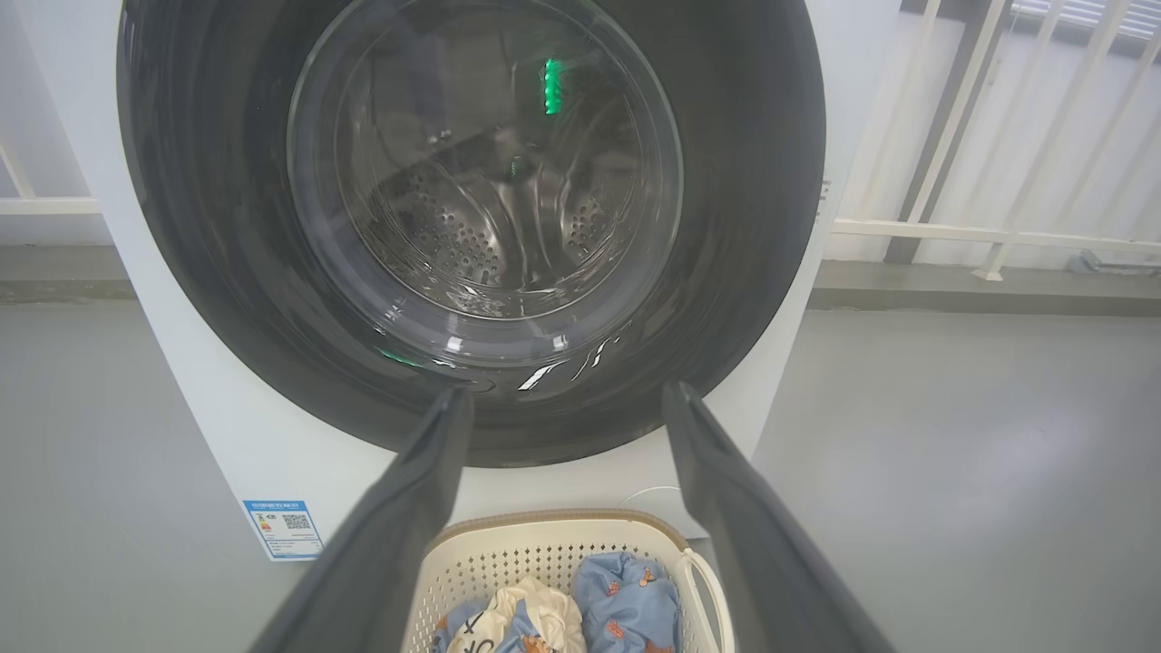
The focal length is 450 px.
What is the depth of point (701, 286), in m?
0.370
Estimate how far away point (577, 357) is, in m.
0.416
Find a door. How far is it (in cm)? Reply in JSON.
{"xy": [752, 226], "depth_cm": 33.9}
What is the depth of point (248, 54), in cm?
27.0
